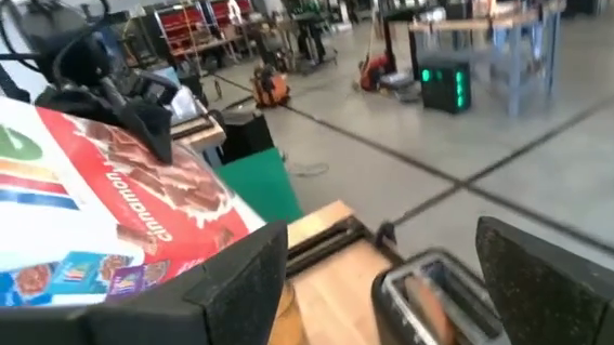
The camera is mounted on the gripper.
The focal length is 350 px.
Question: How far across, left or right, is the brown bagel at (434, 300) from the jaws? Tell me briefly.
Answer: Close to 101 millimetres right.

Question: In the wrist cam, what up/down offset separates the end effector's pointing axis from the brown bagel at (434, 300)? Tell me briefly.
Answer: Just 235 millimetres down.

